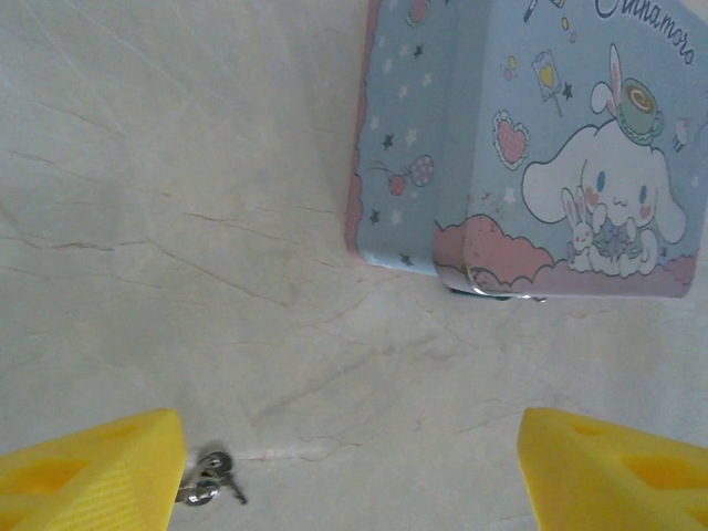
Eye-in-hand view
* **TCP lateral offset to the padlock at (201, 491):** Left: 59 millimetres.
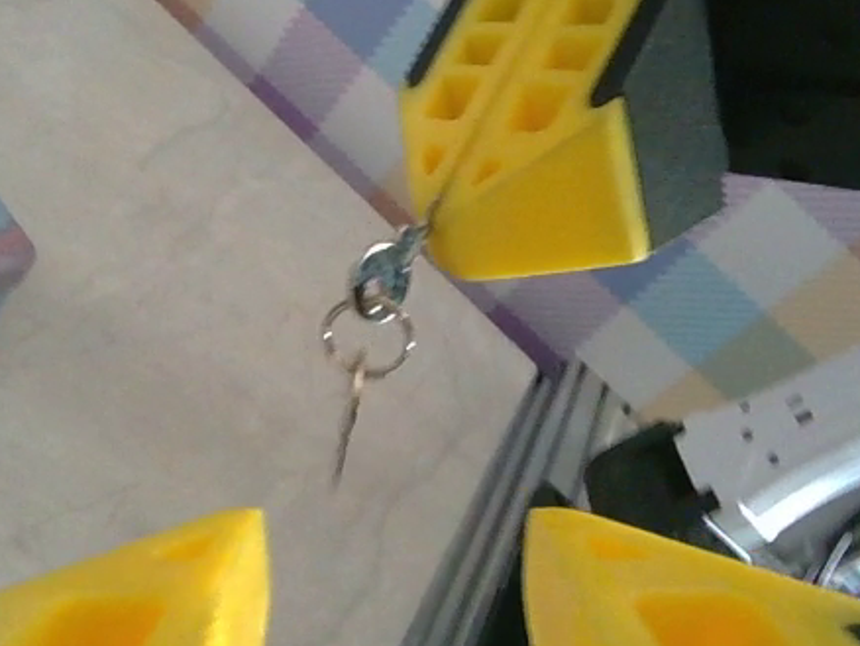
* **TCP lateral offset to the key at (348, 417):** Left: 28 millimetres.
